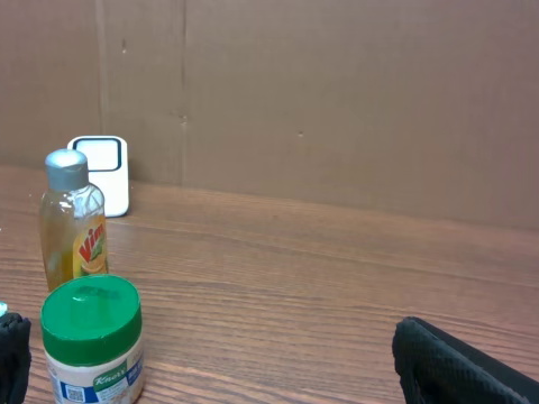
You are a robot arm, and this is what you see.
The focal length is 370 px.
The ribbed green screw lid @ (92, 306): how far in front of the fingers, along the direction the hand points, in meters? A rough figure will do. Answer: 0.12 m
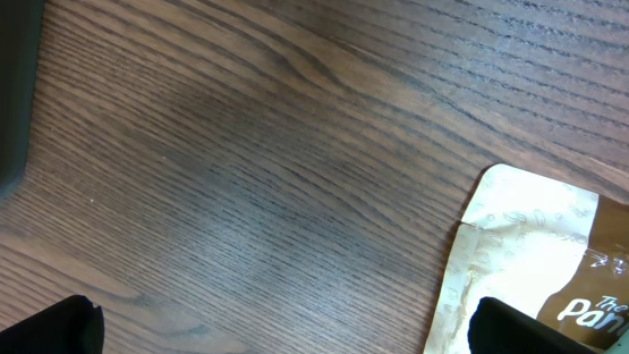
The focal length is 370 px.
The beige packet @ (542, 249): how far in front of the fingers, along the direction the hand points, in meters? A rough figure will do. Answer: 0.05 m
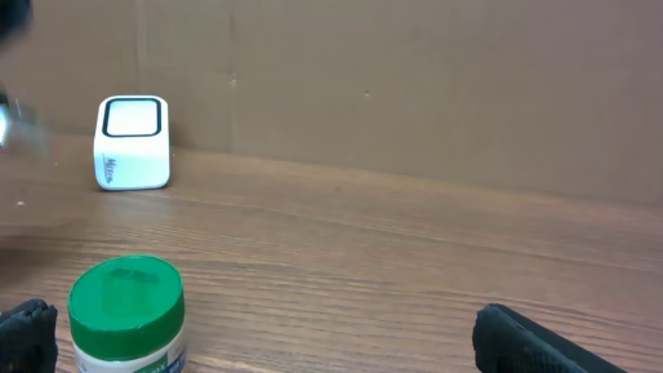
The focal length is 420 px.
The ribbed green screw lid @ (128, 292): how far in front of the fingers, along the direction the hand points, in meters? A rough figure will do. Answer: 0.12 m
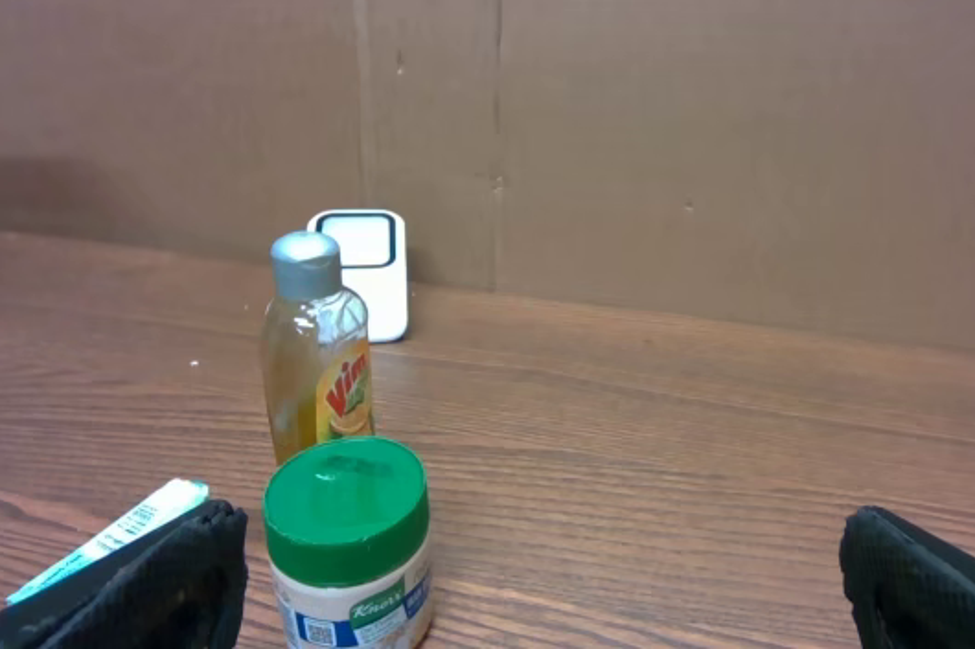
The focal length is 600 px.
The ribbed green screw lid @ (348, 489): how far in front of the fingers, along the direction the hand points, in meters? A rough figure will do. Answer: 0.12 m
